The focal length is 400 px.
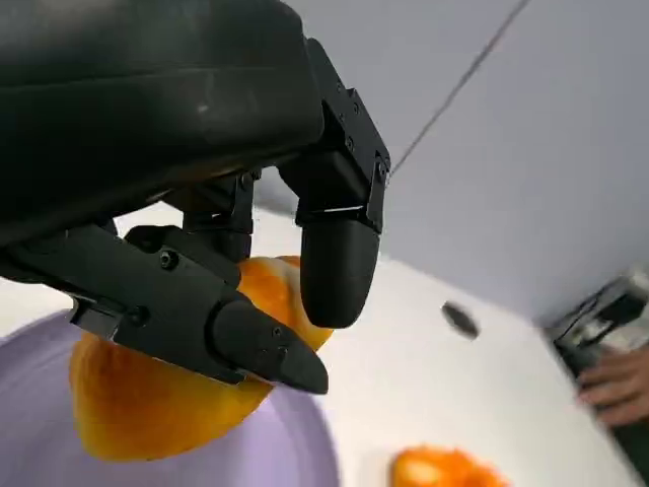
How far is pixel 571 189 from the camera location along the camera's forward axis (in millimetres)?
429

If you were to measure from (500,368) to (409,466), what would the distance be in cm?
21.4

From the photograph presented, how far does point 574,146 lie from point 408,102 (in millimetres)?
179

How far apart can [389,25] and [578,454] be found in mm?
432

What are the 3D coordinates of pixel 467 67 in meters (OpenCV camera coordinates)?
(0.124, -0.160, 0.357)

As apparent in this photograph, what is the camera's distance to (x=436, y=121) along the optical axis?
387 mm

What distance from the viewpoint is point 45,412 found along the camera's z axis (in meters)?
0.196

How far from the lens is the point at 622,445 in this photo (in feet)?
1.385

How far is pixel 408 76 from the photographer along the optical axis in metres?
0.362

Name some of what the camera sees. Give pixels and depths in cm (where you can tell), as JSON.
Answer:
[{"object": "plate", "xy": [294, 446], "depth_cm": 24.0}, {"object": "bun", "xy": [151, 406]}]

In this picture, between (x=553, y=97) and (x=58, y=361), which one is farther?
(x=553, y=97)

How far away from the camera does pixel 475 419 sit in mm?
343

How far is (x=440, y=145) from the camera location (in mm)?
402

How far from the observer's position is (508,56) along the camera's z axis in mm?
351

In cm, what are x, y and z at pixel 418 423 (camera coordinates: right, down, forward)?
(6.9, 13.9, 30.9)

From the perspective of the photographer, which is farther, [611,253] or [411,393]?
[611,253]

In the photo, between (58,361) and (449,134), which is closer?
(58,361)

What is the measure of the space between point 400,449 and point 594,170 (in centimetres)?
34.7
